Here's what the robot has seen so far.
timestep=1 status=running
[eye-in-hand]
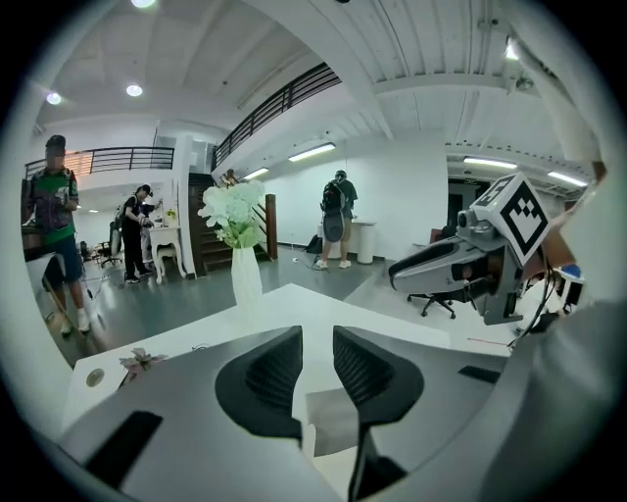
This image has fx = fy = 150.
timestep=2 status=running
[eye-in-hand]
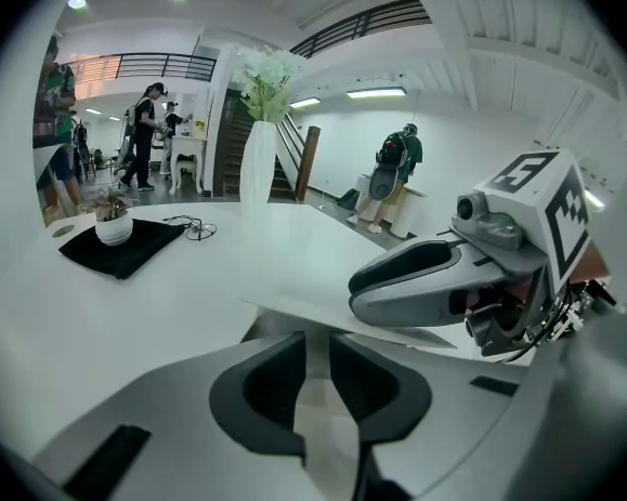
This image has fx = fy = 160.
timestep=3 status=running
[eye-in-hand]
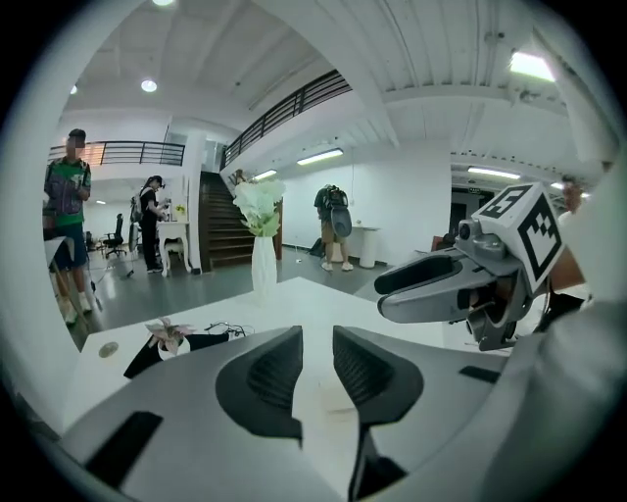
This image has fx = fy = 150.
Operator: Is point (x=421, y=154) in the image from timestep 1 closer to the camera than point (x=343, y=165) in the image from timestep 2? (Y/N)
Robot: Y
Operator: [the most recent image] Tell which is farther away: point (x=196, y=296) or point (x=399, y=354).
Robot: Point (x=196, y=296)
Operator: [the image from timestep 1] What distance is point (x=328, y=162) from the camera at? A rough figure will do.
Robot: 3.1 meters
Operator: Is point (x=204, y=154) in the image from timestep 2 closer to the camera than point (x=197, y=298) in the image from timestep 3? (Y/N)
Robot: N
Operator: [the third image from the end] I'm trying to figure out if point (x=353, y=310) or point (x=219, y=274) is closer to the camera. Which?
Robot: Point (x=353, y=310)
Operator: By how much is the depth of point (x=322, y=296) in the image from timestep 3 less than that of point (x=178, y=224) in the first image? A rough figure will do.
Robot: 1.2 meters
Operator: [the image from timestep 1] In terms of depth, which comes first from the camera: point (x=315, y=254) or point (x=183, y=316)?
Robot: Point (x=183, y=316)
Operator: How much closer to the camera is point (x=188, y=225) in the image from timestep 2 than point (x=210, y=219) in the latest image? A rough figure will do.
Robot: 2.6 meters
